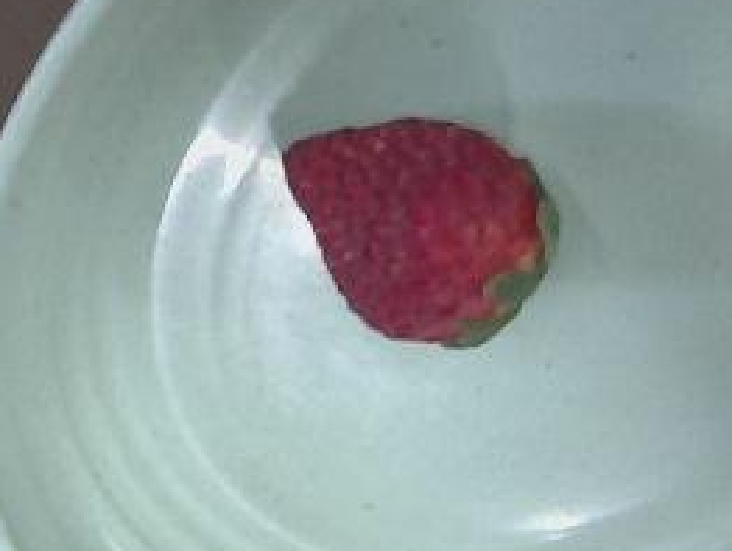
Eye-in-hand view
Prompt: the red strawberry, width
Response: about 1.3 inches

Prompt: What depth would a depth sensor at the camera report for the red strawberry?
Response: about 7.4 inches

